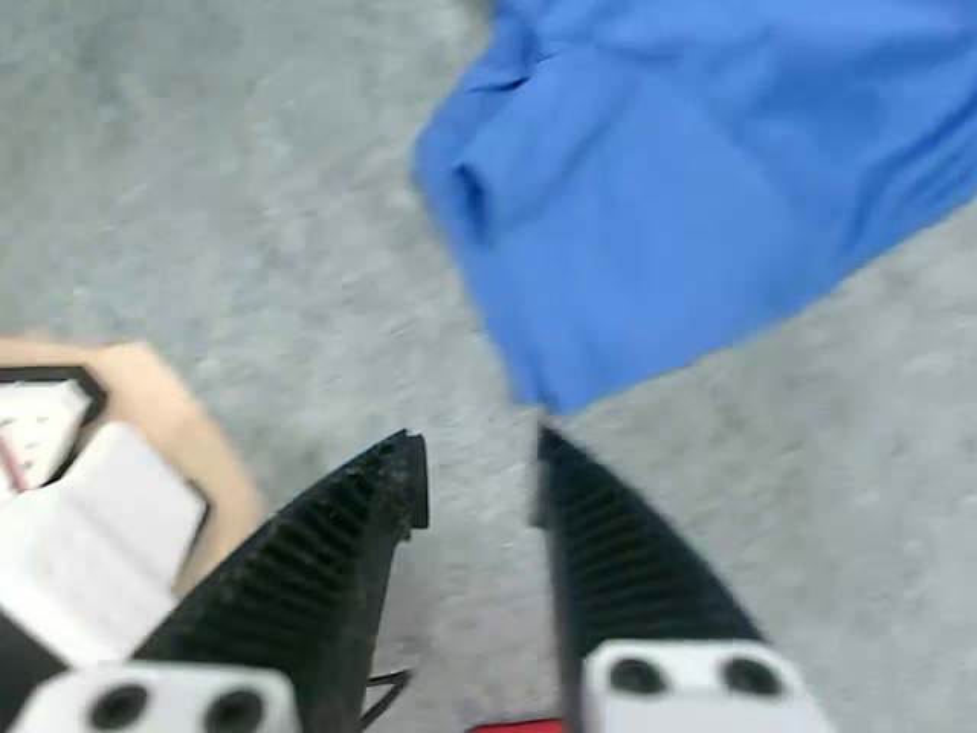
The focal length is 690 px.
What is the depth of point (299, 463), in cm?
25.2
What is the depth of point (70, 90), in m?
0.201
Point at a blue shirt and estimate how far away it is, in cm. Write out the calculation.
Location: (687, 199)
Opposite edges: (432, 206), (959, 206)
Size in the image = 959 - 432 = 527 px
Physical size ~ 18.4 cm
Distance from the camera = focal length * physical size / size in the image = 690 * 18.4 / 527 = 24.1 cm
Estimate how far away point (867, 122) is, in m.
0.229
